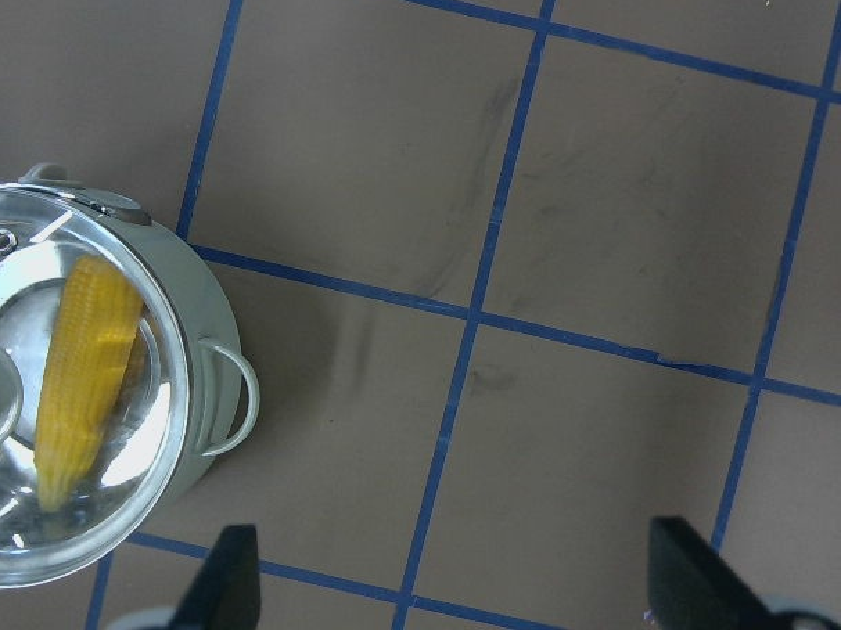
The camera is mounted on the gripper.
left or right the pot at [27, 234] = left
fingertip plane to the pot at [27, 234] (cm) = 24.9
